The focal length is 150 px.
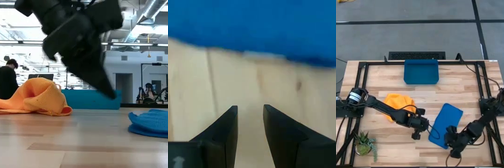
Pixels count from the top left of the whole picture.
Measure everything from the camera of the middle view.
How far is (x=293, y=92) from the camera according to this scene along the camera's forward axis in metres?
0.134

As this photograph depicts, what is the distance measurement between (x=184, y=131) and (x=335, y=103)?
0.133 metres

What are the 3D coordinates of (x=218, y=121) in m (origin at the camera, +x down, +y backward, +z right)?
(0.019, -0.076, -0.017)

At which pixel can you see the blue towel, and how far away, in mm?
[234,28], 146 mm

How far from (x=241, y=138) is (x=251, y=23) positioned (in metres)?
0.107

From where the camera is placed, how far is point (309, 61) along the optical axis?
0.137 m

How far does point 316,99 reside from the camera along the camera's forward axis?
132 millimetres

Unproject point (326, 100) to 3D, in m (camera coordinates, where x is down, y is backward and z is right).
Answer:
(0.013, -0.131, 0.061)

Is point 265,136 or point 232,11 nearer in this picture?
point 265,136

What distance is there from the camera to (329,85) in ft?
0.438

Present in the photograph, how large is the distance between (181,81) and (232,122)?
0.091 meters

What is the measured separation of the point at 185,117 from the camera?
13.5 centimetres

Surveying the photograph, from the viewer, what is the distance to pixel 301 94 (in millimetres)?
133

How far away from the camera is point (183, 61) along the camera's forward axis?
0.473ft

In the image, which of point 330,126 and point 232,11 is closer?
point 330,126

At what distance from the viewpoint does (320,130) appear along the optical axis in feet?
0.417

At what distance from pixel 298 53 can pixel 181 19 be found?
12.2cm
